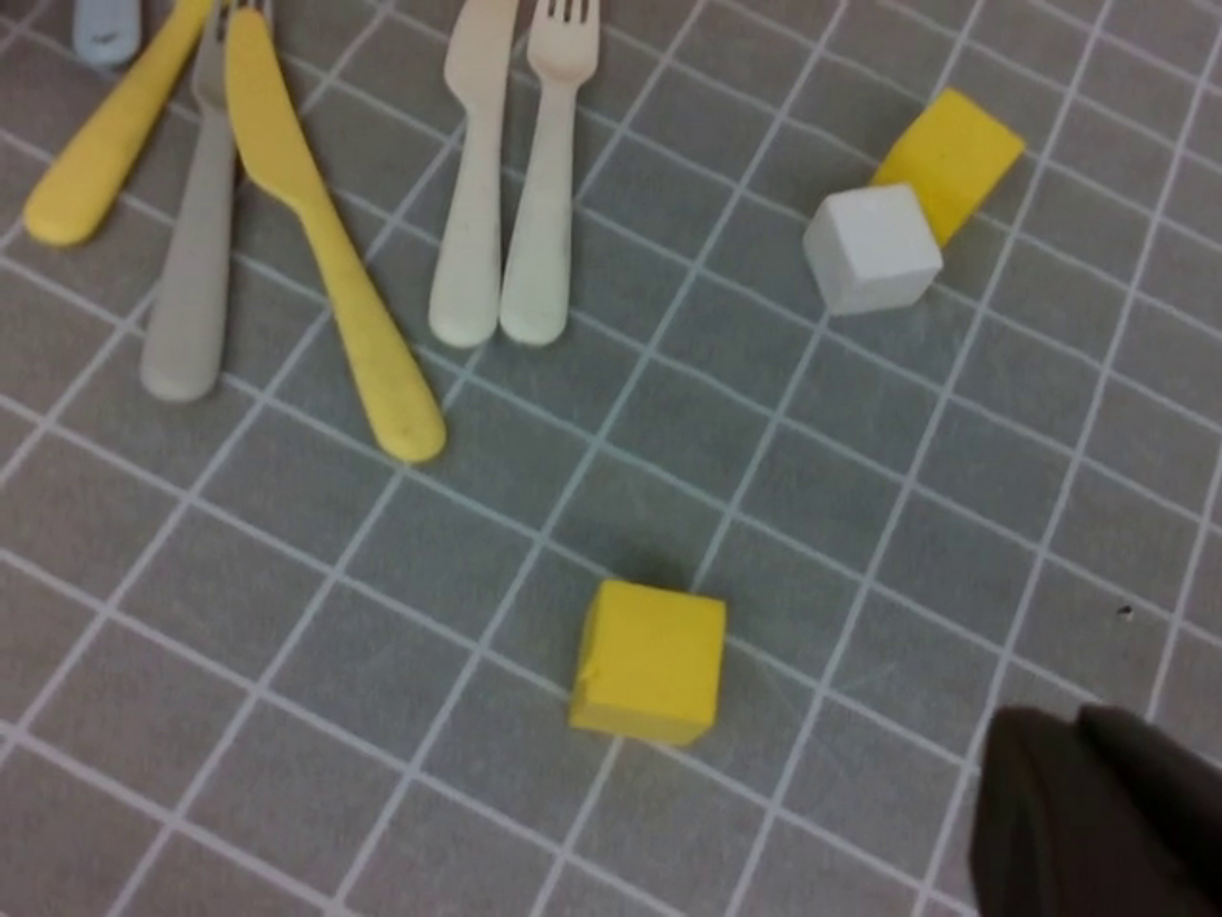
| the yellow block at (650,661) width (real) | 3.9 cm |
